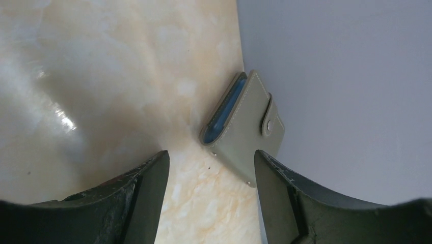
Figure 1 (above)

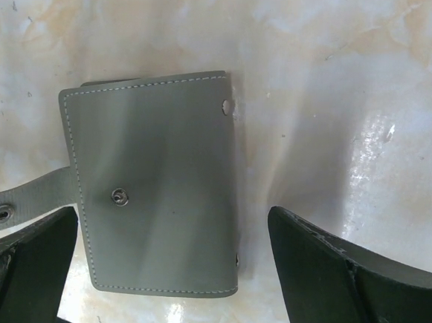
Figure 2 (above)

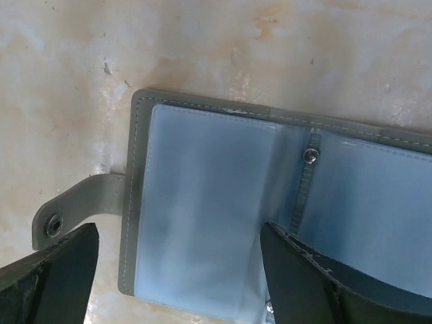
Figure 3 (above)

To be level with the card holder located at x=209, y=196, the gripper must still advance 0.9 centimeters.
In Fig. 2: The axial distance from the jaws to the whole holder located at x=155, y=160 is 1.5 centimeters.
